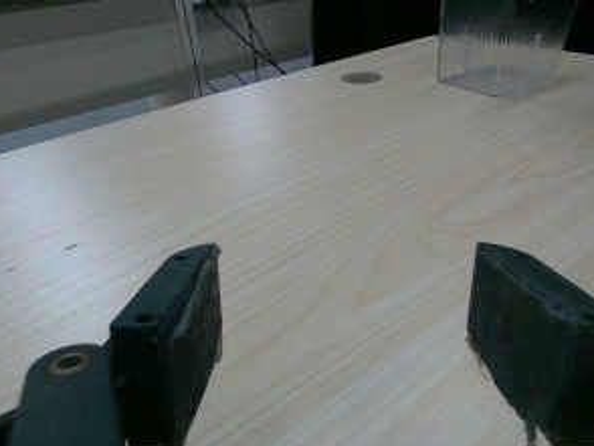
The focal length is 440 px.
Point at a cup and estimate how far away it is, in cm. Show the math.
Location: (504, 45)
Opposite edges: (439, 48), (562, 48)
Size in the image = 562 - 439 = 123 px
Physical size: about 12.2 cm
Depth = focal length * physical size / size in the image = 440 * 12.2 / 123 = 43.6 cm
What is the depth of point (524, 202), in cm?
27.7
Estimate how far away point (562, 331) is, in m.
0.070
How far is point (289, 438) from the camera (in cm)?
15.7
